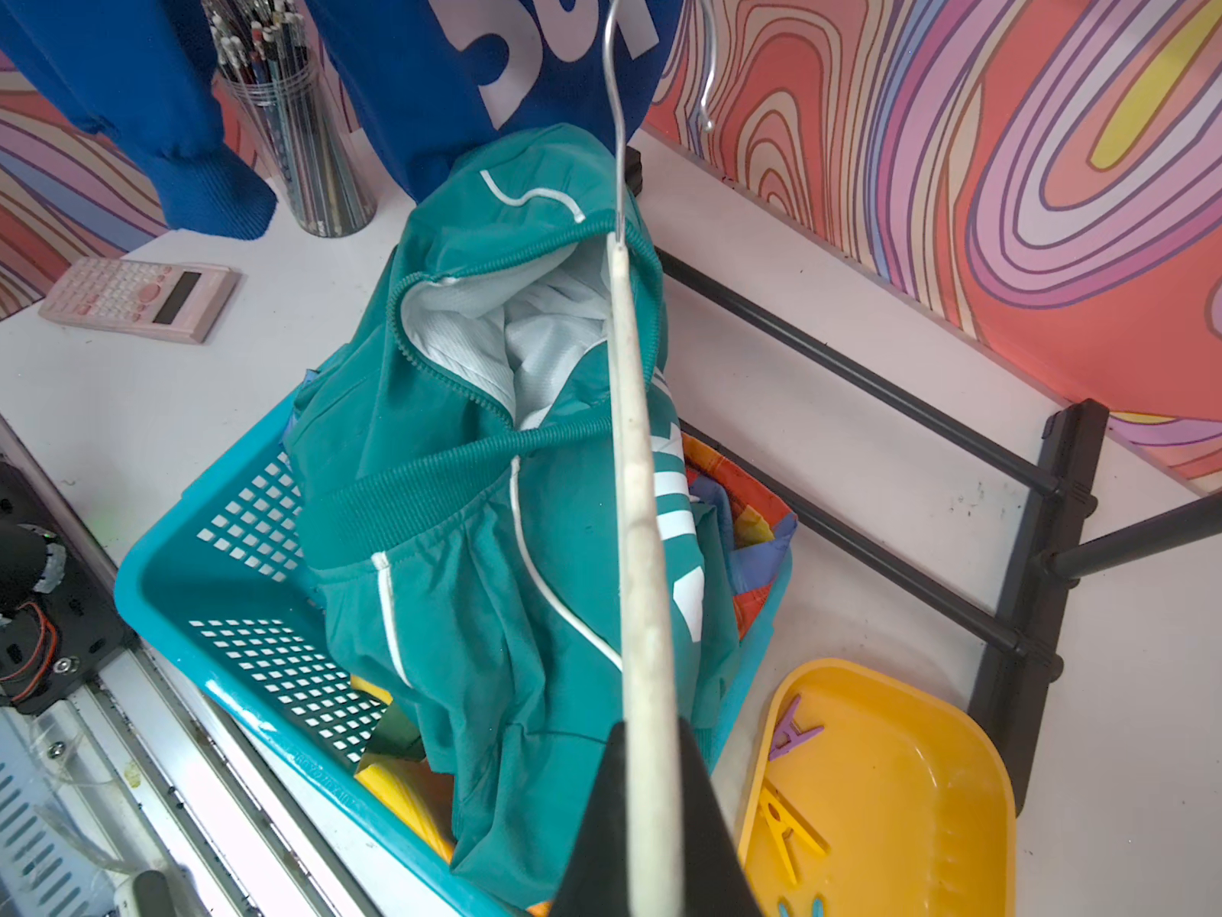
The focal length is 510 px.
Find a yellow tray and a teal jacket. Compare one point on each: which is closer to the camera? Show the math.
Yellow tray: pixel (893, 791), depth ≈ 38.1 cm
Teal jacket: pixel (409, 562), depth ≈ 20.1 cm
Comparison: 20.1 < 38.1
Closer: teal jacket
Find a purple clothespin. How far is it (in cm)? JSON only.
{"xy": [787, 733], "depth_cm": 39.0}
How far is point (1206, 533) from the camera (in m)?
0.333
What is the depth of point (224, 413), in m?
0.469
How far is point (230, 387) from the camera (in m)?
0.480
